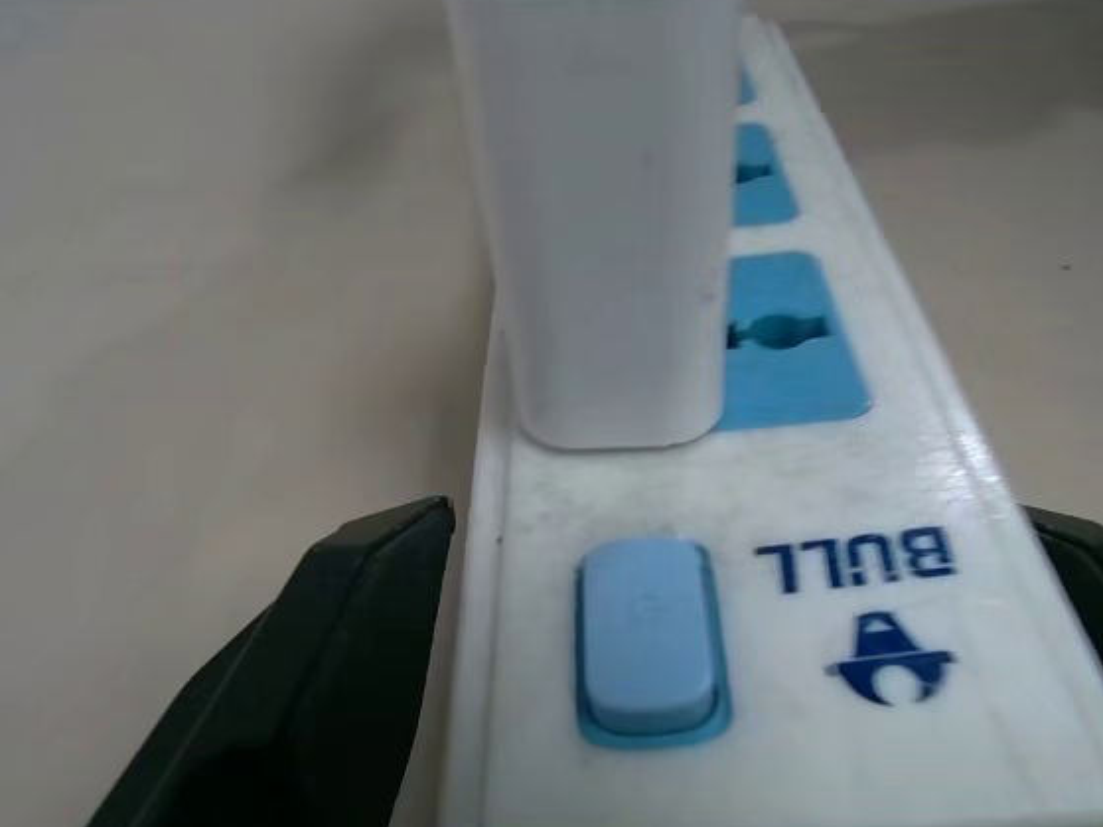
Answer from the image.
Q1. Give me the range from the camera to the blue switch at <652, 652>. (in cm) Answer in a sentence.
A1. From the lens, the blue switch at <652, 652> is about 6.7 cm away.

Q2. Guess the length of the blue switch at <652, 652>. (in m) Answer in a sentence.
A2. At full length, the blue switch at <652, 652> measures close to 0.019 m.

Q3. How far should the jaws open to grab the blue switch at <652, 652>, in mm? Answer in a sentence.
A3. The span of the blue switch at <652, 652> from edge to edge is 12 mm.

